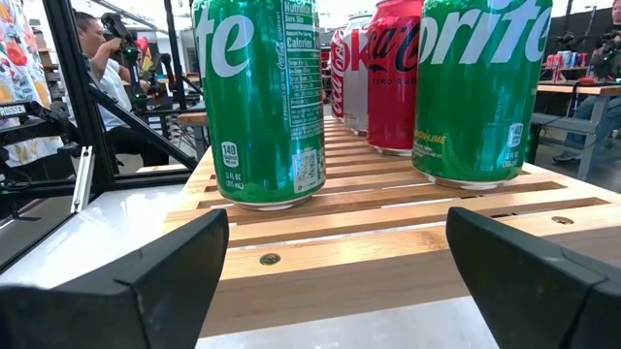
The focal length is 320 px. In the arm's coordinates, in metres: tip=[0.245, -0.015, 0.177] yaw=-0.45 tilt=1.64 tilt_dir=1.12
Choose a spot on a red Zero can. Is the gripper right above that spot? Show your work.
Red Zero can: at (395, 22)
Where the gripper would land: (341, 285)
Offset right in the image: about 0.058 m
Offset up in the image: about 0.160 m
Image right, in the arm's axes = (cos(yaw), sin(yaw)) = (cos(-0.45), sin(-0.45)) = (0.900, -0.435)
Image up, in the arm's axes = (-sin(yaw), cos(yaw)) = (0.435, 0.900)
Move = offset right * image right + offset up * image up = 0.058 * (0.900, -0.435) + 0.160 * (0.435, 0.900) = (0.122, 0.119) m
New position = tip + move = (0.245, -0.015) + (0.122, 0.119) = (0.367, 0.104) m
Length of the move = sqrt(0.122^2 + 0.119^2) = 0.170 m
Lined up (within 0.02 m)? 0.170 >= 0.02, so no
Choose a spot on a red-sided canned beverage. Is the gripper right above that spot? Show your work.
Red-sided canned beverage: at (356, 76)
Where the gripper would land: (341, 285)
Offset right in the image: about 0.042 m
Offset up in the image: about 0.258 m
Image right, in the arm's axes = (cos(yaw), sin(yaw)) = (cos(-0.45), sin(-0.45)) = (0.900, -0.435)
Image up, in the arm's axes = (-sin(yaw), cos(yaw)) = (0.435, 0.900)
Move = offset right * image right + offset up * image up = 0.042 * (0.900, -0.435) + 0.258 * (0.435, 0.900) = (0.150, 0.214) m
New position = tip + move = (0.245, -0.015) + (0.150, 0.214) = (0.395, 0.199) m
Length of the move = sqrt(0.150^2 + 0.214^2) = 0.261 m
Lined up (within 0.02 m)? 0.261 >= 0.02, so no
